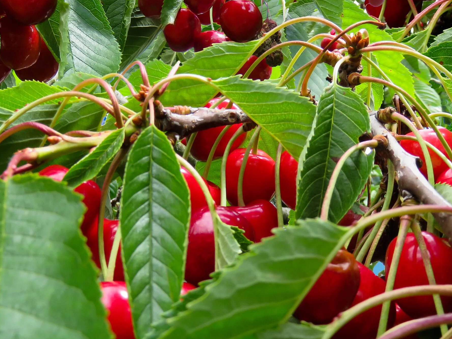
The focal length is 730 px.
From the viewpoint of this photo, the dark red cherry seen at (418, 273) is 216 millimeters away.
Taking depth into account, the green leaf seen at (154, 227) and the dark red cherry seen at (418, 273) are 80 millimeters apart.
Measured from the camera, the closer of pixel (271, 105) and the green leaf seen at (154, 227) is the green leaf seen at (154, 227).
